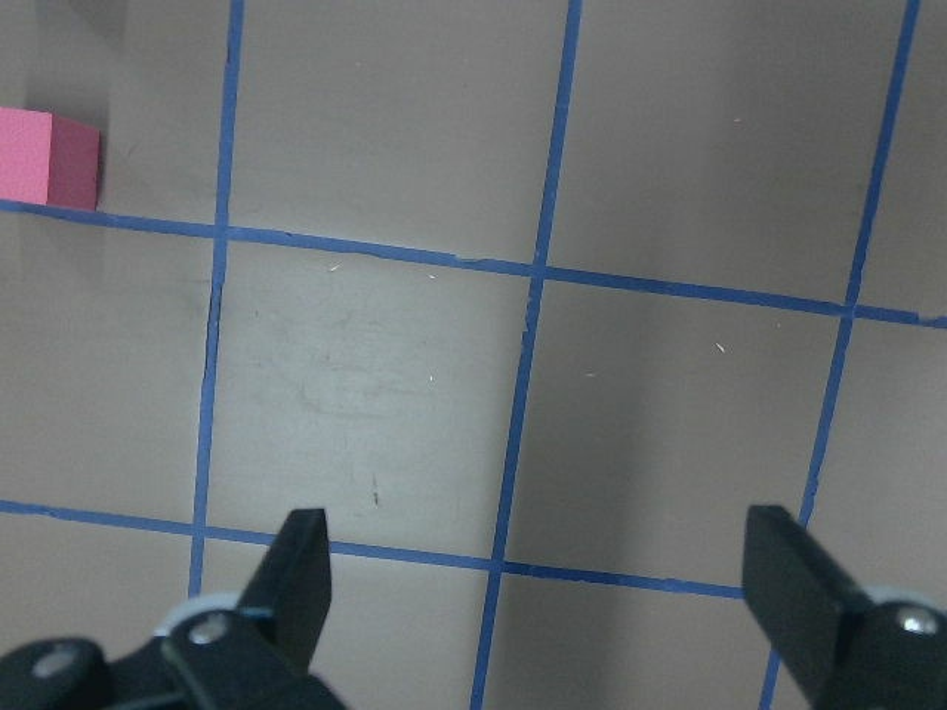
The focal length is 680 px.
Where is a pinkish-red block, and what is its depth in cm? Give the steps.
Position in the image: (48, 151)
Opposite edges: (42, 202), (53, 114)
Span in pixels = sqrt((53 - 42)^2 + (202 - 114)^2) = 89 px
True span ≈ 5.8 cm
Depth = focal length * true span / span in pixels = 680 * 5.8 / 89 = 44.3 cm
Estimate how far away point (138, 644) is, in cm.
53.9
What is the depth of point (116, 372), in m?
0.517
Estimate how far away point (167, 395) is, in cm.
52.0
